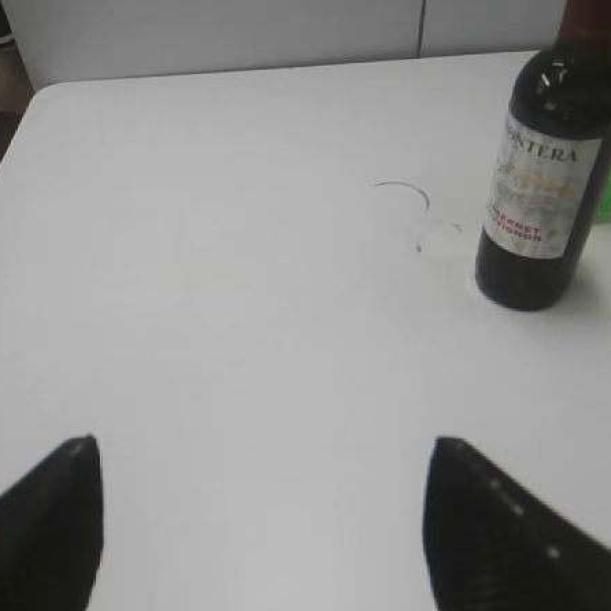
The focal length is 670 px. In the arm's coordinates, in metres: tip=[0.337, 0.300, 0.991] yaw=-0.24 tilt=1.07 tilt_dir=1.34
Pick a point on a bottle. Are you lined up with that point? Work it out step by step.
Bottle: at (571, 102)
Spot straight below the gripper: below the picture
Offset right in the picture ≈ 0.151 m
Offset up in the picture ≈ 0.239 m
Picture right, in the arm's axes = (cos(yaw), sin(yaw)) = (cos(-0.24), sin(-0.24)) = (0.971, -0.238)
Picture up, in the arm's axes = (-sin(yaw), cos(yaw)) = (0.238, 0.971)
Move = offset right × picture right + offset up × picture up = 0.151 × (0.971, -0.238) + 0.239 × (0.238, 0.971) = (0.204, 0.196) m
Target = tip + move = (0.337, 0.300) + (0.204, 0.196) = (0.541, 0.496) m
Distance to move = √(0.204² + 0.196²) = 0.283 m
Lined up (within 0.02 m)? 0.283 ≥ 0.02, so no
